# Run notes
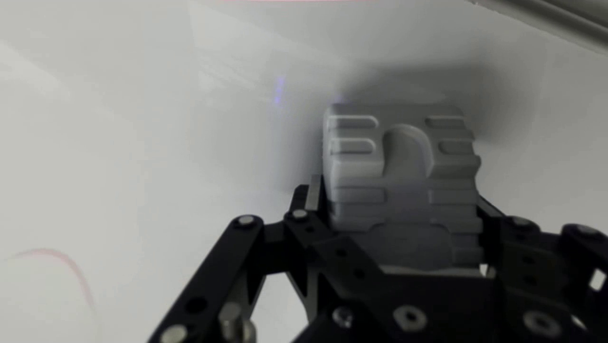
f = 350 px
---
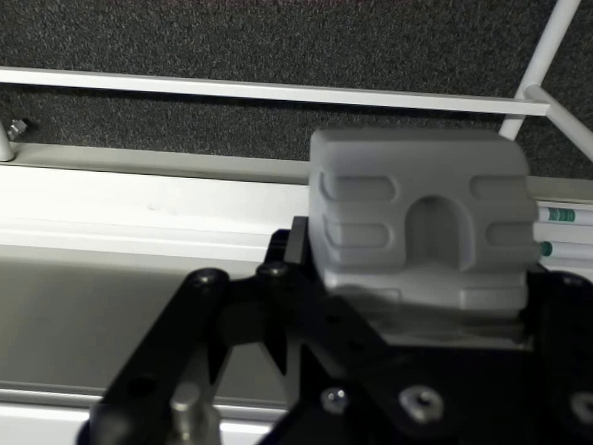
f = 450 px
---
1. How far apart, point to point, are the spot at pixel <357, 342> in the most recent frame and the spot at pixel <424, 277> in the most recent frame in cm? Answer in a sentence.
It comes to 4.2 centimeters.
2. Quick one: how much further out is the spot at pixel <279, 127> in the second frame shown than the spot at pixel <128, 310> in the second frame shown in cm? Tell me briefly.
Around 35.3 centimeters deeper.
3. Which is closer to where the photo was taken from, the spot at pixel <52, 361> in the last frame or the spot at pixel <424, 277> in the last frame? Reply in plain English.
The spot at pixel <424, 277> in the last frame, it seems.
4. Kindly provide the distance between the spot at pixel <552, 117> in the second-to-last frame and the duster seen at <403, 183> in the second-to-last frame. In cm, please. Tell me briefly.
About 11.1 centimeters.
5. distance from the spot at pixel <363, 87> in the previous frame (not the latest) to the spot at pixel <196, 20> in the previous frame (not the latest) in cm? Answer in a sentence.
The distance is about 8.6 centimeters.
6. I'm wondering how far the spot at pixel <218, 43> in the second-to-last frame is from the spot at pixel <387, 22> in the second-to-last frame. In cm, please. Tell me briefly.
roughly 8.1 centimeters
